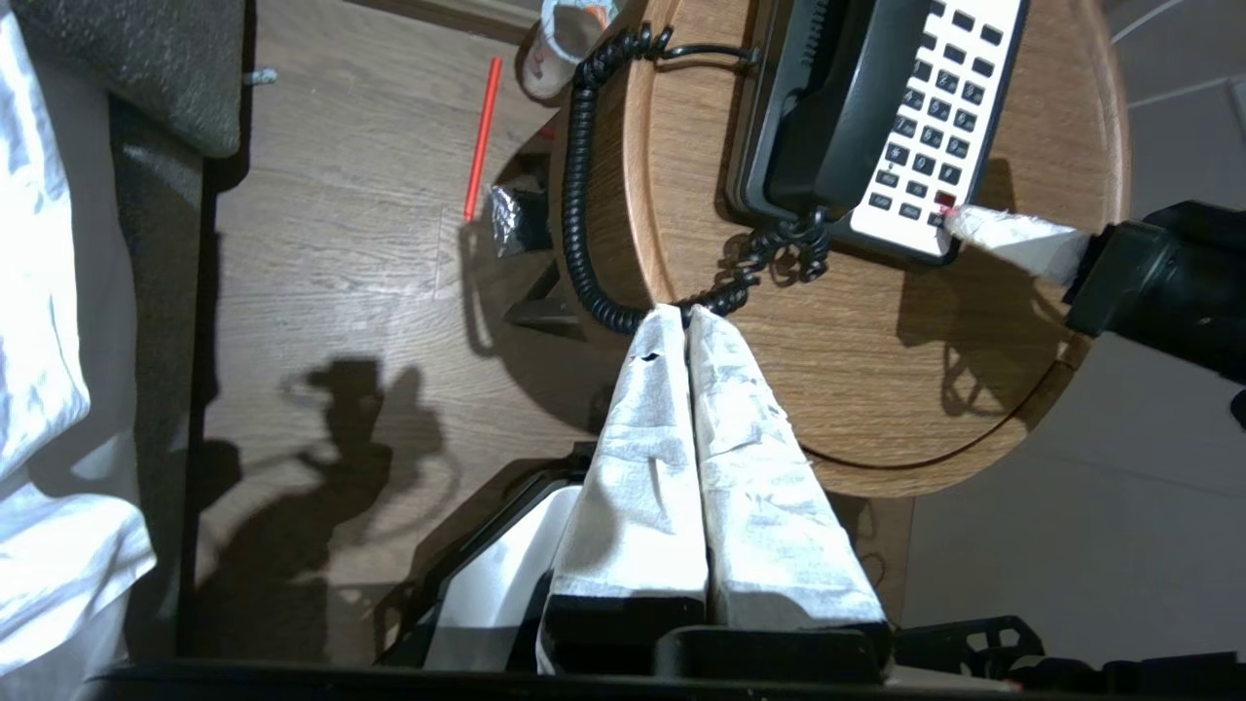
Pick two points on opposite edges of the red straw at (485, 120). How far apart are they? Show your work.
Actual span: about 23.8 cm
Opposite edges: (467, 219), (498, 58)
Span in the image = sqrt((498 - 467)^2 + (219 - 58)^2) = 164 px
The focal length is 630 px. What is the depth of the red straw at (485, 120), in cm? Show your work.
Distance = focal length * actual span / span in the image = 630 * 23.8 / 164 = 91.4 cm
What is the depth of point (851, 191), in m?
0.307
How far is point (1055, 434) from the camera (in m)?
0.942
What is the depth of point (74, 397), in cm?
30.2
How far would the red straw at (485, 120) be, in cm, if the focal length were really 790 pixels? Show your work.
Distance = focal length * actual span / span in the image = 790 * 23.8 / 164 = 114.6 cm
